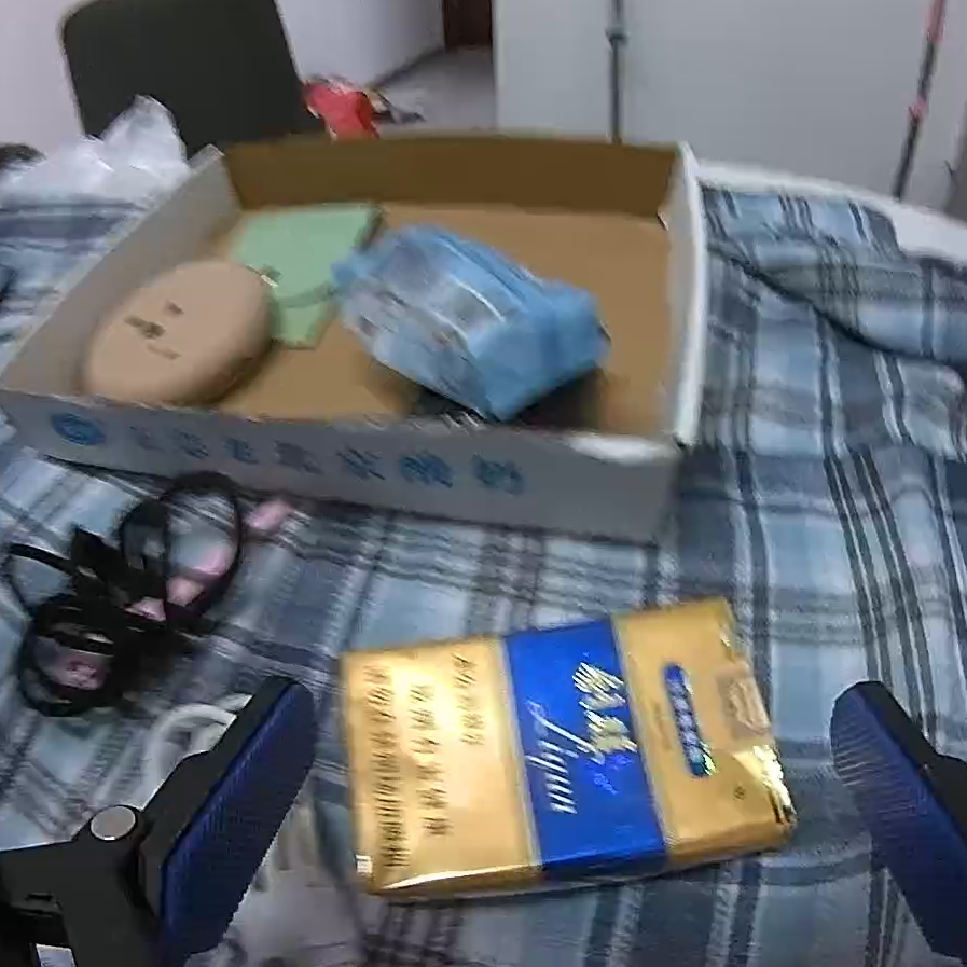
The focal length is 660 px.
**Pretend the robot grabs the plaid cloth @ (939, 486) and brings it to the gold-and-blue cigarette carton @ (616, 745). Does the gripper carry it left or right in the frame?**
left

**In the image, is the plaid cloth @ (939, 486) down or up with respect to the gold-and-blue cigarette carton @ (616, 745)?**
up

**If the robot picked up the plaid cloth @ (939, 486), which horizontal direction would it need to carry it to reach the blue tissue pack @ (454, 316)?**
left

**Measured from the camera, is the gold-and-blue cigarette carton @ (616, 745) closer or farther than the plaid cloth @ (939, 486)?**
closer

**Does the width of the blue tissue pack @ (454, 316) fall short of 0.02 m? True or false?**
false

